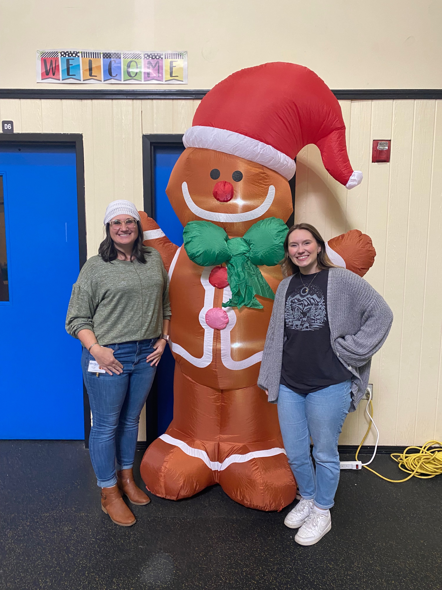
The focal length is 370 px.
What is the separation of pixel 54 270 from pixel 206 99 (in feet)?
4.62

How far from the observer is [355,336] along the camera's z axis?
1.50m

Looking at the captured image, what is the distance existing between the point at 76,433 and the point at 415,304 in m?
2.33

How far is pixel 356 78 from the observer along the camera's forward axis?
2.17 meters

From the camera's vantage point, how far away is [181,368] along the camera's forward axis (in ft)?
6.32

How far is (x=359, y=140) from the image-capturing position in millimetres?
2189

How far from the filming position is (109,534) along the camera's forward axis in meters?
1.65

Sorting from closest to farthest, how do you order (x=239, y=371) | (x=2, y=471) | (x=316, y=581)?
(x=316, y=581) → (x=239, y=371) → (x=2, y=471)

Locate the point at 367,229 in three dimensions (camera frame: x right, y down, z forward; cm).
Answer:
(88, -39, 224)

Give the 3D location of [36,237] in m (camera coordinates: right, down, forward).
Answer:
(-1.17, -0.37, 2.37)

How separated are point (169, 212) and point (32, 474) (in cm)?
171

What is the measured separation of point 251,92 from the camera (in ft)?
5.45

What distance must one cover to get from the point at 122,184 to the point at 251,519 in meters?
1.93

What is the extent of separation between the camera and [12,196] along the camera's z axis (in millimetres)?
2352

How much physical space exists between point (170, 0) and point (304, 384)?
2201mm

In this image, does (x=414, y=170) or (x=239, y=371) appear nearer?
(x=239, y=371)

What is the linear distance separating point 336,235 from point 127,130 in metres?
1.40

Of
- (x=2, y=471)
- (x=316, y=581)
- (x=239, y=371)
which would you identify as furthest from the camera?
(x=2, y=471)

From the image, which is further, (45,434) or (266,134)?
(45,434)

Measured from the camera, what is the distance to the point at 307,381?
1.52 meters

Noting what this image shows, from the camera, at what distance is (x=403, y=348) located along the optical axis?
2.29 metres

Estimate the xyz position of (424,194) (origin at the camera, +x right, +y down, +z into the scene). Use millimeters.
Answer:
(1206, -595, 2209)
